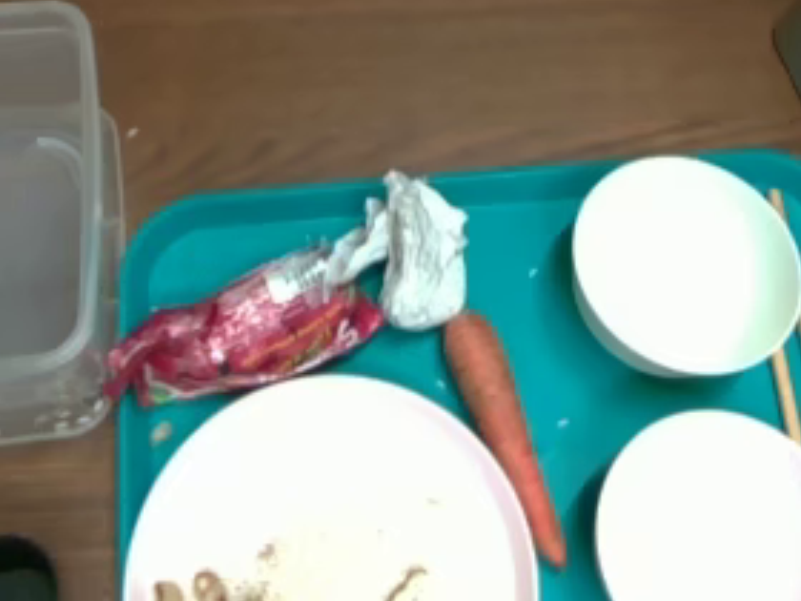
<question>What's the overall length of the red wrapper? Round it.</question>
<answer>13 centimetres</answer>
<question>For a 3.9 centimetres opening, is the red wrapper narrow enough? (Y/N)</question>
<answer>N</answer>
